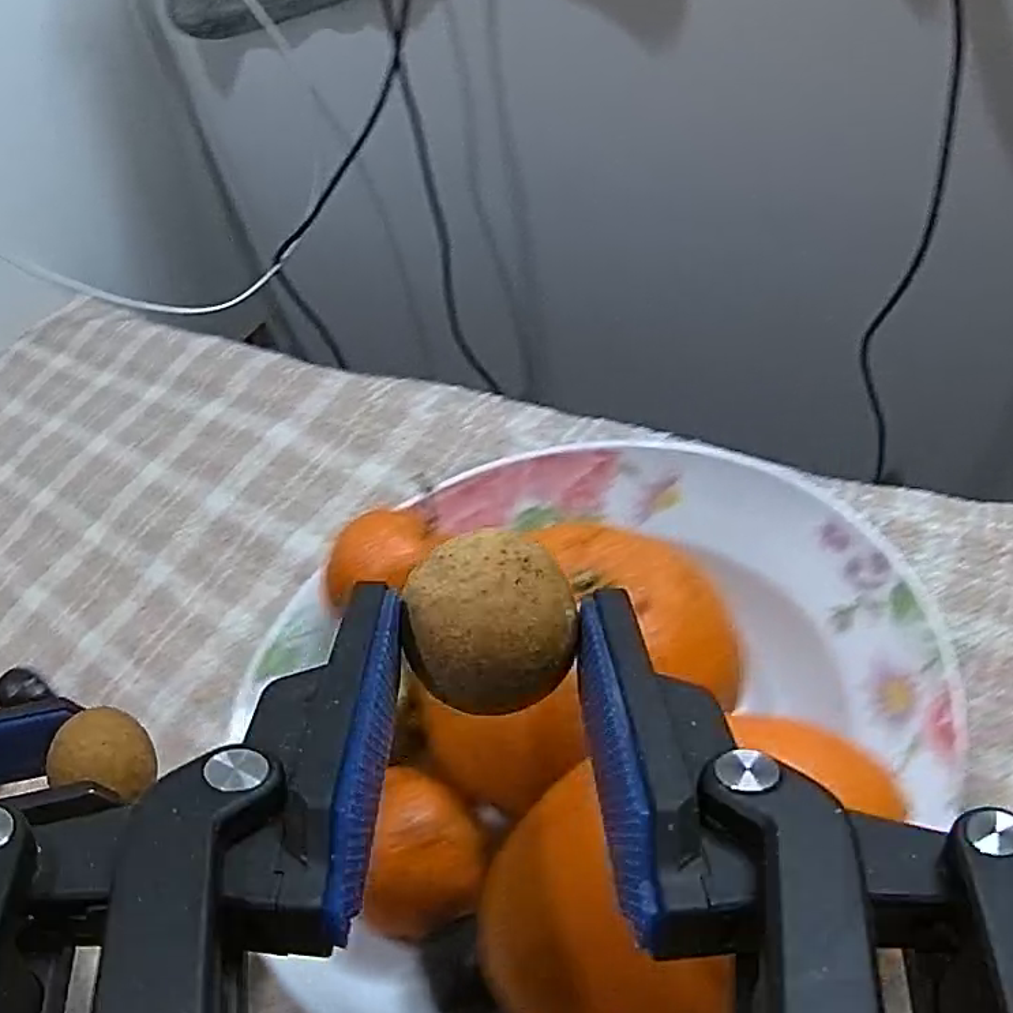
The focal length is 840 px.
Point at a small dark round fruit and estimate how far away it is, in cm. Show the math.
Location: (491, 618)
Opposite edges: (490, 531), (490, 715)
Span in pixels = 715 - 531 = 184 px
Physical span ≈ 2.7 cm
Depth = focal length * physical span / span in pixels = 840 * 2.7 / 184 = 12.3 cm
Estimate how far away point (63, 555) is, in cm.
31.6
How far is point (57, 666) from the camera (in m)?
0.271
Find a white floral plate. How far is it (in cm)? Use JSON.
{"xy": [848, 648], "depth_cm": 18.5}
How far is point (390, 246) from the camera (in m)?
0.540
